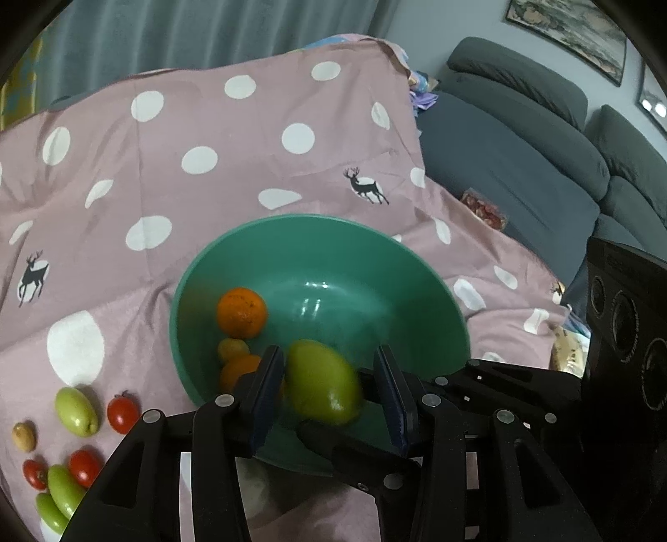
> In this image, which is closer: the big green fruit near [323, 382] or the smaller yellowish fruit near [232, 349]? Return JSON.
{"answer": "big green fruit"}
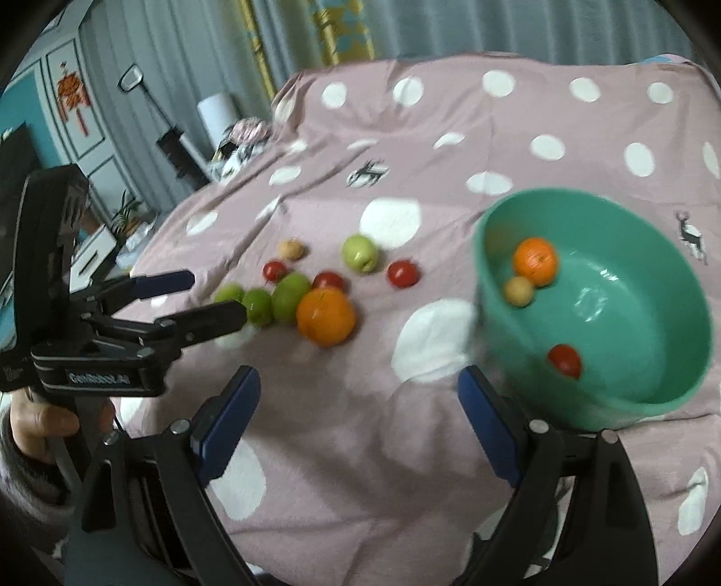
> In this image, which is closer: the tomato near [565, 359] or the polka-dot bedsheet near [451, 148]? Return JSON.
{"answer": "tomato"}
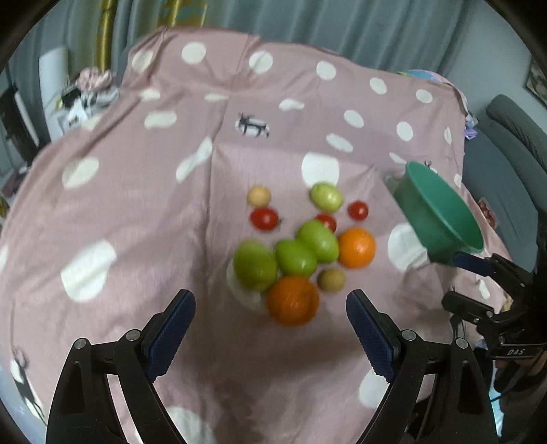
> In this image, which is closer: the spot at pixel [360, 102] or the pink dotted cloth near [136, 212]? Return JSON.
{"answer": "pink dotted cloth near [136, 212]"}
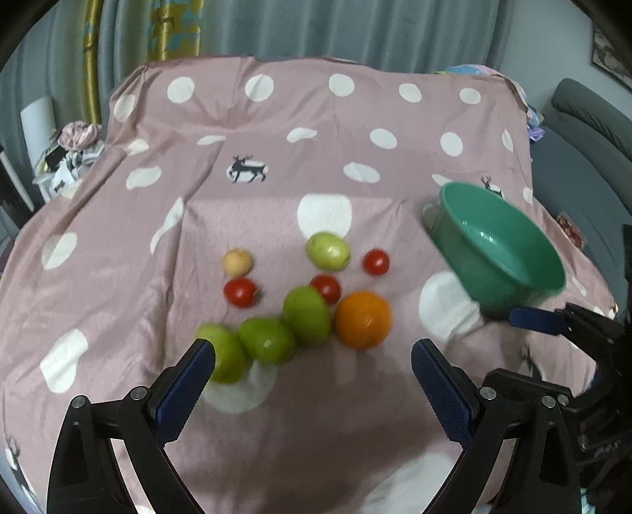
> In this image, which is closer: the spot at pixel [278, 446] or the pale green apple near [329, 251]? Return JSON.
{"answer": "spot at pixel [278, 446]"}
